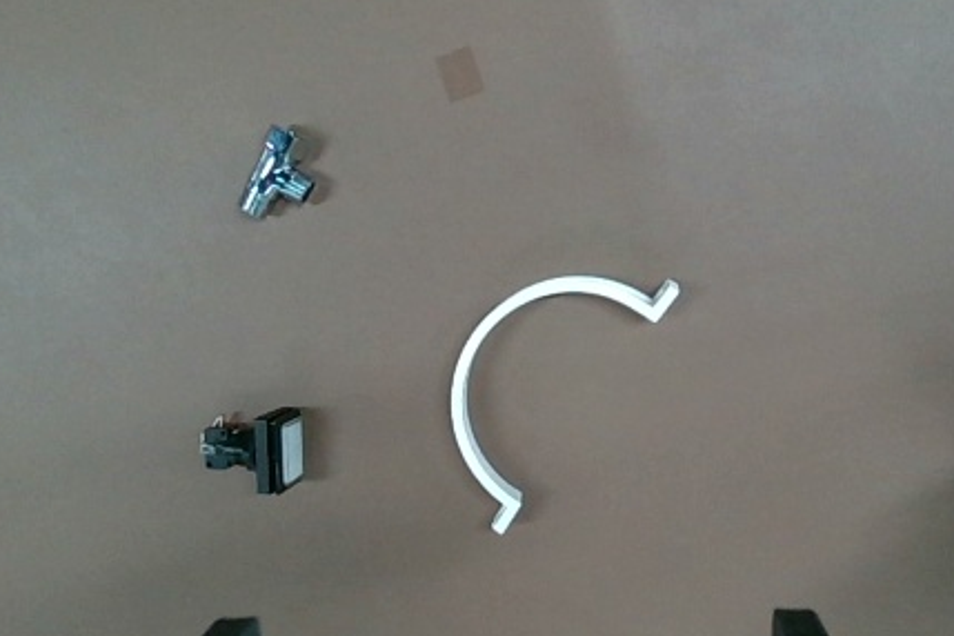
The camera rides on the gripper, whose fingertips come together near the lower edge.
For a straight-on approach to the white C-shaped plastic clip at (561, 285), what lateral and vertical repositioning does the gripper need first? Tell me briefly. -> You'd go 0 millimeters right and 40 millimeters up.
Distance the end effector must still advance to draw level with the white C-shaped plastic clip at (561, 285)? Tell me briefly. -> 396 millimeters in the pointing direction.
